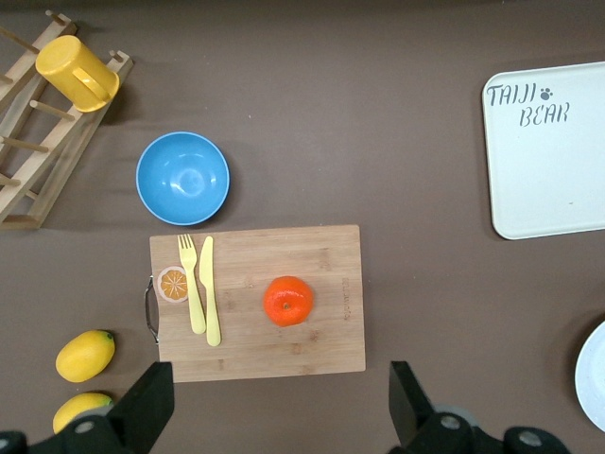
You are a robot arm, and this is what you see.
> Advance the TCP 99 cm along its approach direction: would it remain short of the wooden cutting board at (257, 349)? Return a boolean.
false
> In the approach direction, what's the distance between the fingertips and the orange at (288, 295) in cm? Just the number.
35.2
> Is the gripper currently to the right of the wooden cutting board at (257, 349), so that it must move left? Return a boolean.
true
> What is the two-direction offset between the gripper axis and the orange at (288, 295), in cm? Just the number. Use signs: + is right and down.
-1.4, 6.0
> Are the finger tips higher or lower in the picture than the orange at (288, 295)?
lower
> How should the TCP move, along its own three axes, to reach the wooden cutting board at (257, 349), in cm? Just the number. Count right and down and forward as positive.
-6.7, 16.2, 40.5
